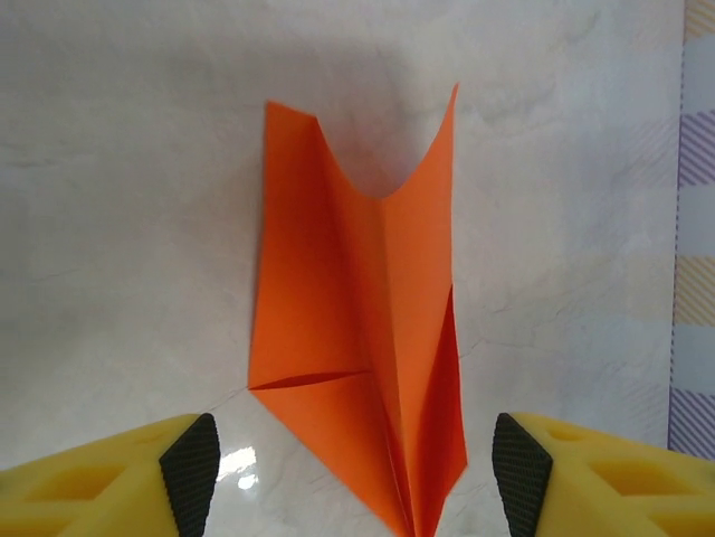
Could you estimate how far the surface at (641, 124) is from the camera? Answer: 39.9 cm
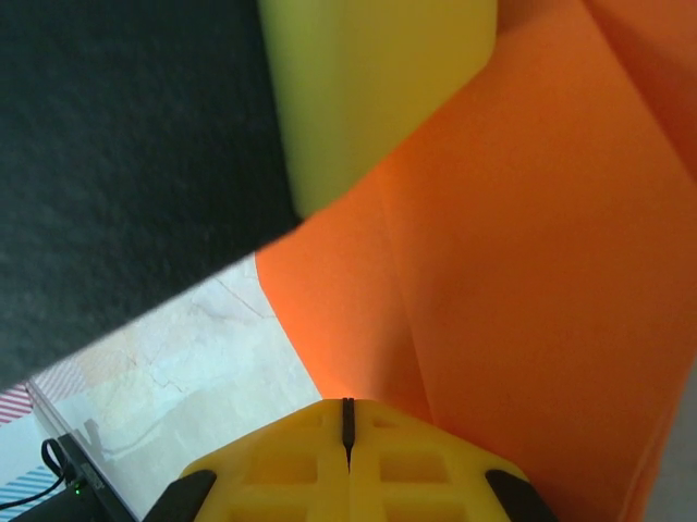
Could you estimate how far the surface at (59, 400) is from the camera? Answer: 42.8 cm
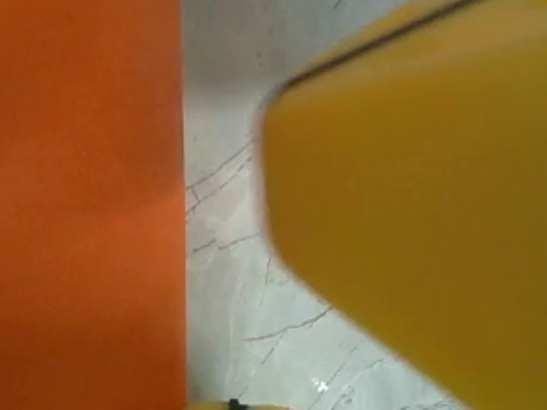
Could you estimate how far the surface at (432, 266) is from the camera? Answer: 5.1 cm
